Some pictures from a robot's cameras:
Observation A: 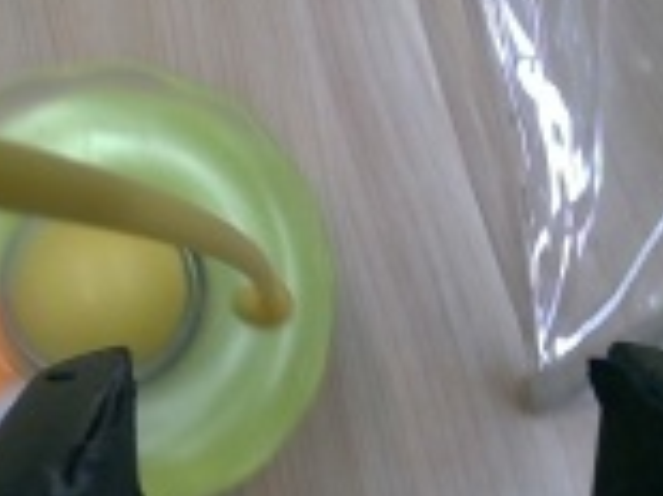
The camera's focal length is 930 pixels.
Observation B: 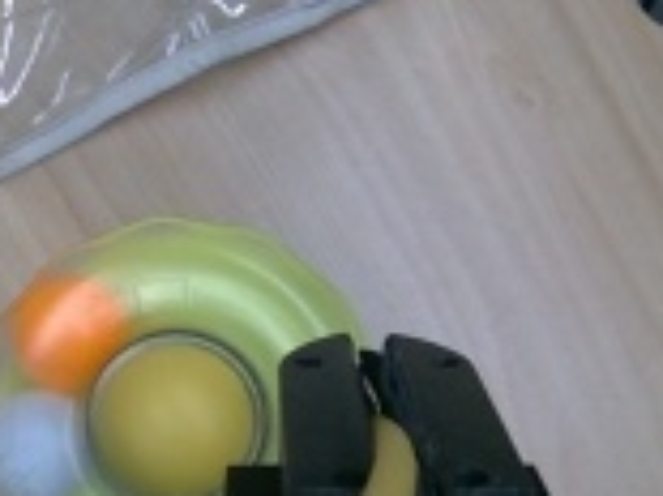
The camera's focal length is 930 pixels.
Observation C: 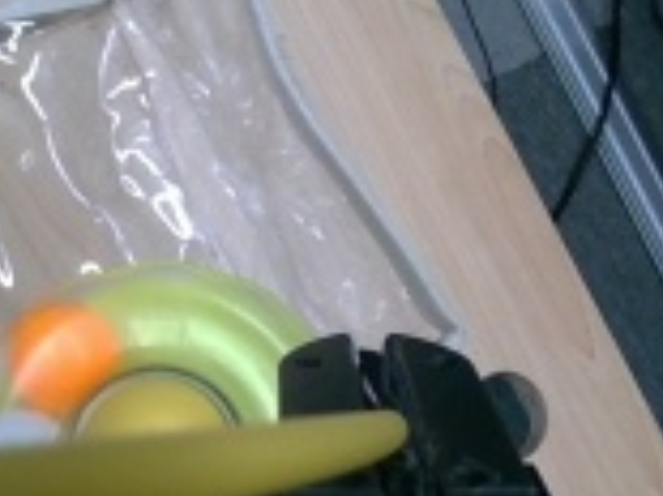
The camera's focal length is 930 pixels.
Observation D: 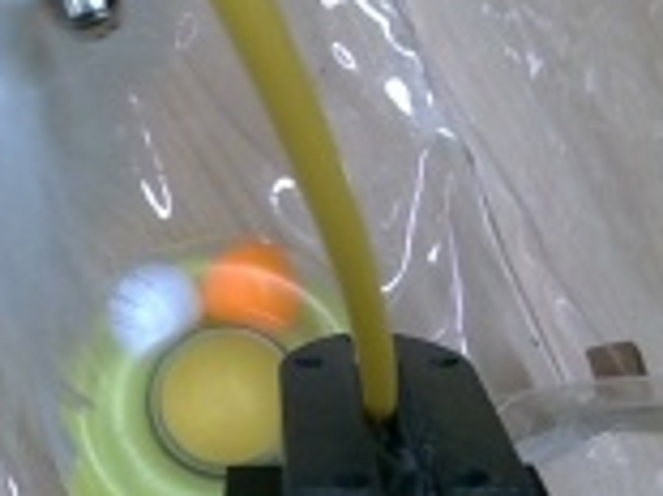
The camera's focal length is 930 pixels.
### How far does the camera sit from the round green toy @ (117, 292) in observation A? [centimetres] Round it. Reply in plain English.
From where the picture was taken, the round green toy @ (117, 292) in observation A is about 17 cm away.

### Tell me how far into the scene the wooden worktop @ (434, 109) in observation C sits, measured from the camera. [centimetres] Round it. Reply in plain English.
Seen from the camera, the wooden worktop @ (434, 109) in observation C lies at a depth of 54 cm.

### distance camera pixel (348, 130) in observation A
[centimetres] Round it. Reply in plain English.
As far as I can tell, pixel (348, 130) in observation A is 24 cm from the camera.

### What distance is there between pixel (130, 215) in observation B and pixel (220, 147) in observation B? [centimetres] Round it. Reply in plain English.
As the crow flies, pixel (130, 215) in observation B to pixel (220, 147) in observation B is 5 cm.

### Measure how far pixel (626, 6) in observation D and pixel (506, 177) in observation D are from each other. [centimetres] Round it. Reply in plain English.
From pixel (626, 6) in observation D to pixel (506, 177) in observation D it is 8 cm.

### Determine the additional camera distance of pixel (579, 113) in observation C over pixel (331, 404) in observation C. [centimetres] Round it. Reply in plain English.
The additional distance from the camera to pixel (579, 113) in observation C, beyond pixel (331, 404) in observation C, is 135 cm.

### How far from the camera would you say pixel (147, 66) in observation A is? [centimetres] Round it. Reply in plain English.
The range from the camera to pixel (147, 66) in observation A is 24 cm.

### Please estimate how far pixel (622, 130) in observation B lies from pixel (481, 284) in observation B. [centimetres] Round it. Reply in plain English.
The straight-line distance between pixel (622, 130) in observation B and pixel (481, 284) in observation B is 10 cm.

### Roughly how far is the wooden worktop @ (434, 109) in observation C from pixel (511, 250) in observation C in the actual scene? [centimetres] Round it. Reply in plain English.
The actual distance between the wooden worktop @ (434, 109) in observation C and pixel (511, 250) in observation C is close to 9 cm.

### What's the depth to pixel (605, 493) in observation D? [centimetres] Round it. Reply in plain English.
Pixel (605, 493) in observation D sits 31 cm from the camera.

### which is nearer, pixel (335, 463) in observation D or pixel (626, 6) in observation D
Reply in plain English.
Of pixel (335, 463) in observation D and pixel (626, 6) in observation D, the shallower in depth is pixel (335, 463) in observation D.

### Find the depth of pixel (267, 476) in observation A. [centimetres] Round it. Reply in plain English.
The distance between the camera and pixel (267, 476) in observation A comes out to 22 cm.

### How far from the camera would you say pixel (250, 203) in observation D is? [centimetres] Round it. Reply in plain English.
Pixel (250, 203) in observation D lies at roughly 30 cm from the camera.

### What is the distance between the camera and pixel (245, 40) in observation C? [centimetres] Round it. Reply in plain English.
The depth of pixel (245, 40) in observation C is 51 cm.

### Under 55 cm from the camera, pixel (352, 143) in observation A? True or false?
True

